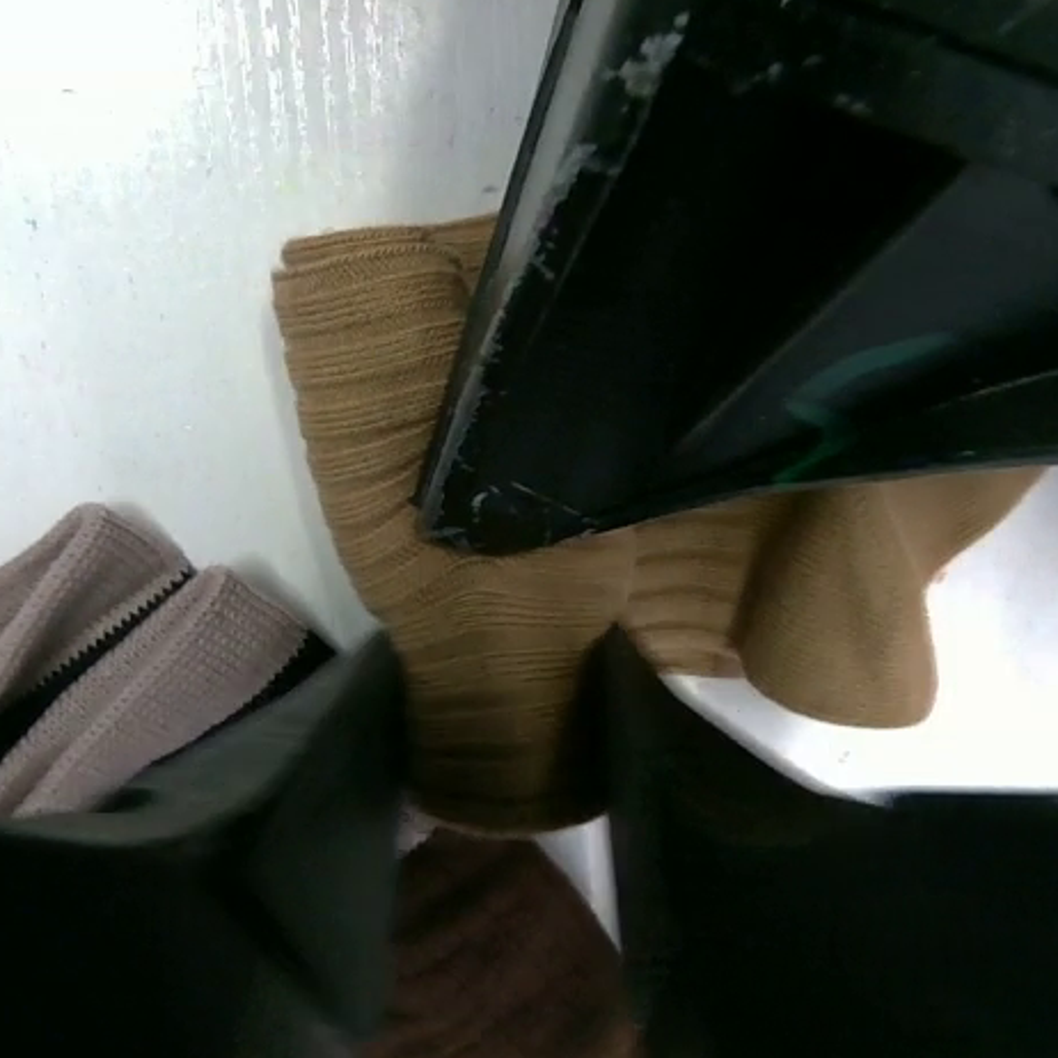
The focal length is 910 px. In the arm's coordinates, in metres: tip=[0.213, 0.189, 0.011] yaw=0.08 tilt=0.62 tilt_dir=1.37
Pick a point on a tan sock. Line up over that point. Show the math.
Tan sock: pixel (369, 417)
Spot straight below the gripper: (504, 636)
Offset right in the picture: about -0.020 m
Offset up in the picture: about 0.040 m
Picture right, in the arm's axes = (cos(yaw), sin(yaw)) = (cos(0.08), sin(0.08)) = (0.997, 0.080)
Picture up, in the arm's axes = (-sin(yaw), cos(yaw)) = (-0.080, 0.997)
Move = offset right * picture right + offset up * picture up = -0.020 * (0.997, 0.080) + 0.040 * (-0.080, 0.997) = (-0.023, 0.038) m
Target = tip + move = (0.213, 0.189) + (-0.023, 0.038) = (0.190, 0.227) m
Length of the move = sqrt((-0.023)^2 + 0.038^2) = 0.044 m
Lined up before moving (within 0.02 m)? 0.044 >= 0.02, so no
